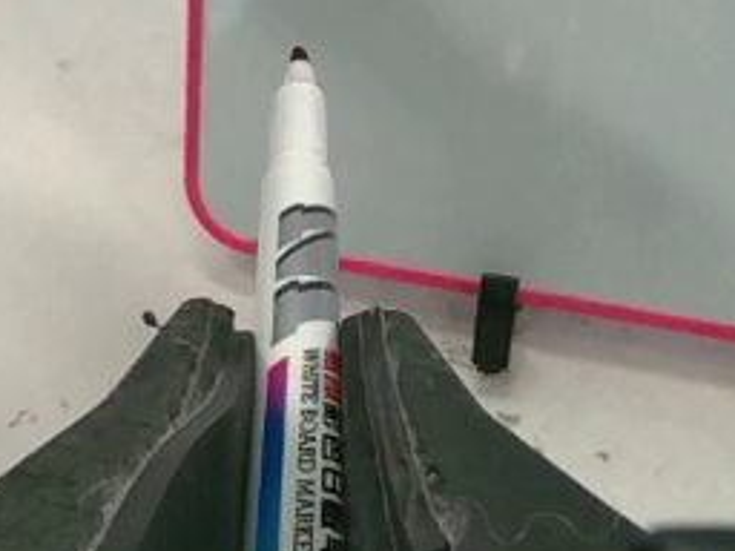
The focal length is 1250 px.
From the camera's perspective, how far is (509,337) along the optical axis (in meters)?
0.433

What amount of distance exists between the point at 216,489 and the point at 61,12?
20.83 inches

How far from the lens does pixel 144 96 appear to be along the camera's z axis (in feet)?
1.806

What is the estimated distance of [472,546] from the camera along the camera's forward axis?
7.7cm

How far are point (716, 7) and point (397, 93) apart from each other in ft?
0.354

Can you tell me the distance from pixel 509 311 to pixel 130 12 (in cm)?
26.6

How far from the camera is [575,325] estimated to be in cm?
45.4

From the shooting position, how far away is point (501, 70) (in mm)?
413

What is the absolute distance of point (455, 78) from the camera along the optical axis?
0.418 m

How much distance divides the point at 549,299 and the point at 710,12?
0.367ft

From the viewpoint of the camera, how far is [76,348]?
46.3cm

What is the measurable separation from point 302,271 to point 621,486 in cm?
29.1

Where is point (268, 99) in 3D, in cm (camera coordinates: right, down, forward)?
(-3.5, -6.3, 43.9)

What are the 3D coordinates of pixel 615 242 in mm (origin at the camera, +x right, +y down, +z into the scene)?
(83, -12, 423)

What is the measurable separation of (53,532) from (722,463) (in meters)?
0.366

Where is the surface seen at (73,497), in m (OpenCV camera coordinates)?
(-0.020, 0.015, 0.085)

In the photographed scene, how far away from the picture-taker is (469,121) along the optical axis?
422 millimetres

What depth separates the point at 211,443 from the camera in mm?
100
